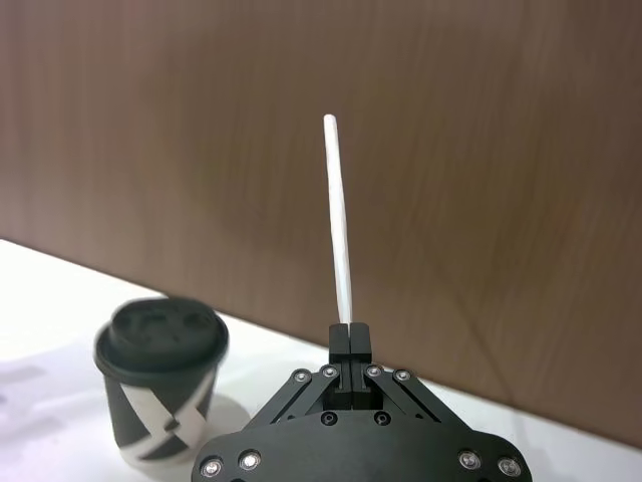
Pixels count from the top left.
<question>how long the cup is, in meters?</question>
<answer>0.117 metres</answer>
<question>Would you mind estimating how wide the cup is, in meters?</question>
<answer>0.070 metres</answer>
